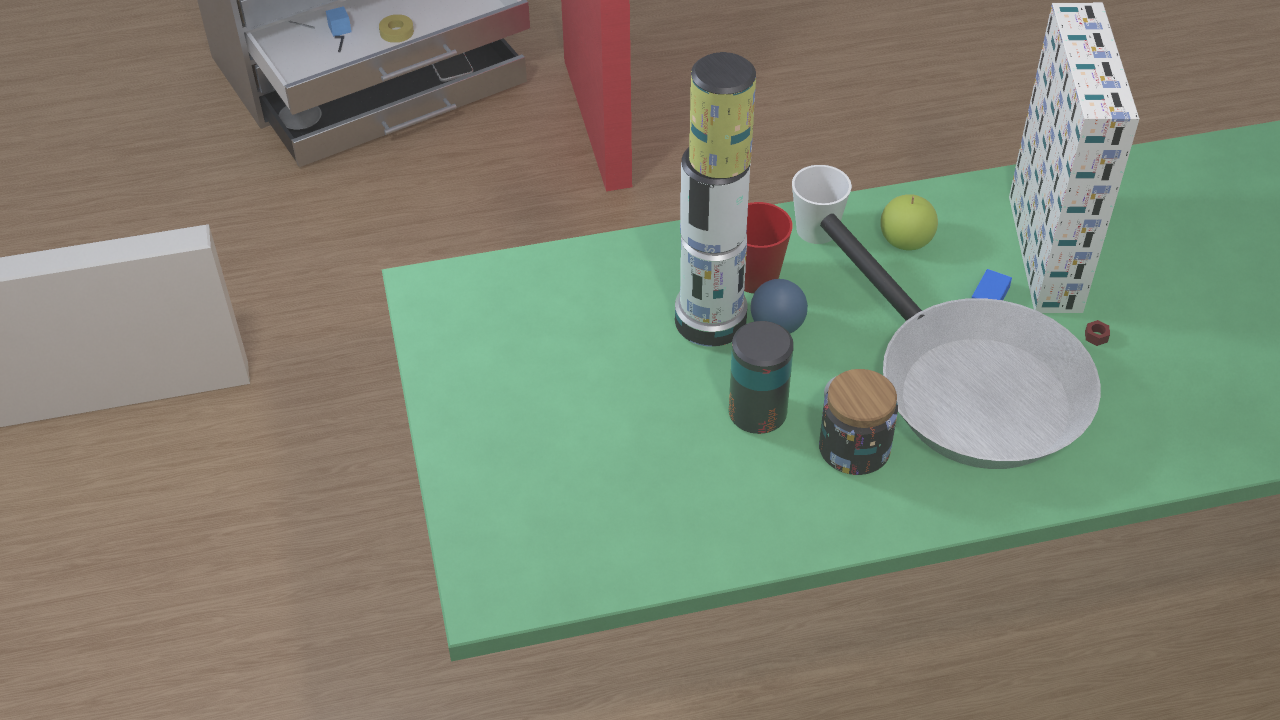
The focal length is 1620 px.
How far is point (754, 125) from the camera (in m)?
3.40
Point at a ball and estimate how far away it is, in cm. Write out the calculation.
Pixel: (780, 304)
Opposite edges: (754, 295), (806, 312)
Span in the image = √((806 - 754)² + (312 - 295)²) = 55 px
Real span ≈ 6.3 cm
Depth = focal length · real span / span in the image = 1620 · 6.3 / 55 = 185.6 cm
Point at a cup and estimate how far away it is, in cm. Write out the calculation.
Pixel: (765, 243)
Opposite edges: (766, 281), (770, 204)
Span in the image = √((770 - 766)² + (281 - 204)²) = 77 px
Real span ≈ 9.3 cm
Depth = focal length · real span / span in the image = 1620 · 9.3 / 77 = 195.7 cm
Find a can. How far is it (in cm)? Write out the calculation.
Pixel: (712, 209)
Opposite edges: (681, 199), (747, 201)
Span in the image = √((747 - 681)² + (201 - 199)²) = 66 px
Real span ≈ 7.1 cm
Depth = focal length · real span / span in the image = 1620 · 7.1 / 66 = 174.3 cm
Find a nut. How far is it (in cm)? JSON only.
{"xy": [1097, 328], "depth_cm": 190.4}
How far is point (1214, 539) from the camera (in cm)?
269.3
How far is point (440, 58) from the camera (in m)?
3.21
